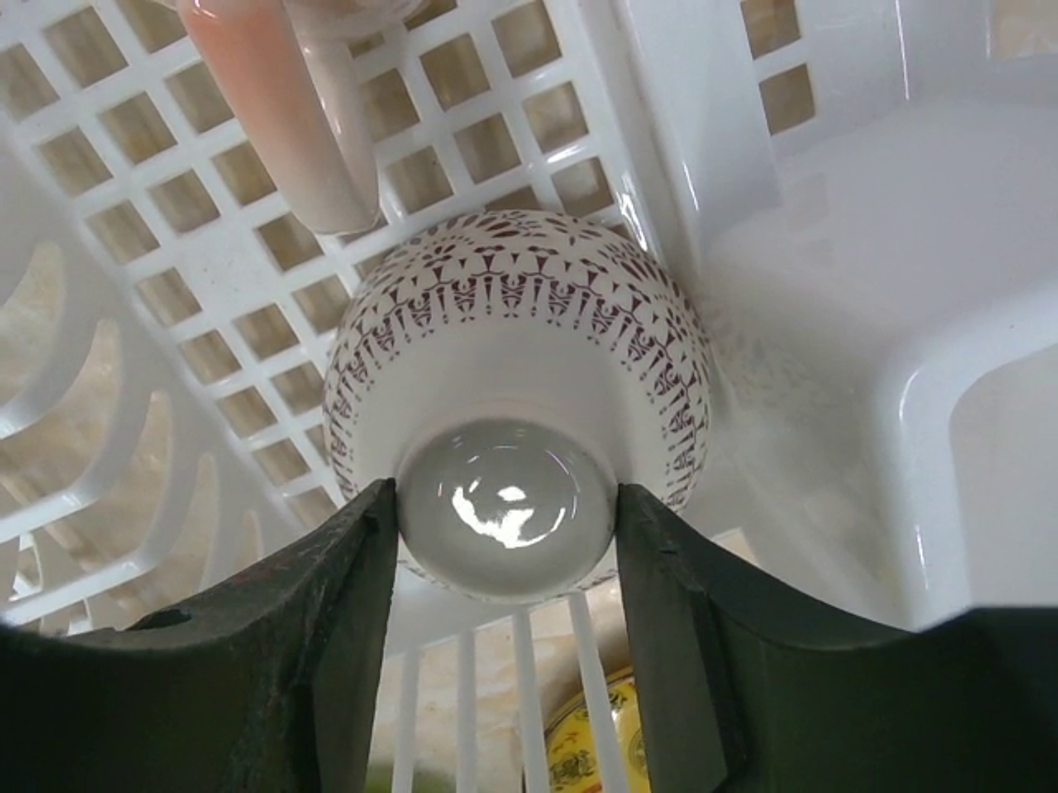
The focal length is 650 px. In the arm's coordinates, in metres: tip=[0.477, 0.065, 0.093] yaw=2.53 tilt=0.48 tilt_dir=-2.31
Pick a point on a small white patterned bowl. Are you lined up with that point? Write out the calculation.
Small white patterned bowl: pixel (534, 318)
Where the gripper would land: (512, 489)
Offset right in the image ≈ 0.005 m
Offset up in the image ≈ 0.038 m
Image right, in the arm's axes = (cos(yaw), sin(yaw)) = (cos(2.53), sin(2.53)) = (-0.819, 0.574)
Image up, in the arm's axes = (-sin(yaw), cos(yaw)) = (-0.574, -0.819)
Move = offset right × image right + offset up × image up = 0.005 × (-0.819, 0.574) + 0.038 × (-0.574, -0.819) = (-0.026, -0.028) m
Goal = tip + move = (0.477, 0.065) + (-0.026, -0.028) = (0.451, 0.037) m
Length of the move = √((-0.026)² + (-0.028)²) = 0.038 m
Lined up (within 0.02 m)? 0.038 ≥ 0.02, so no
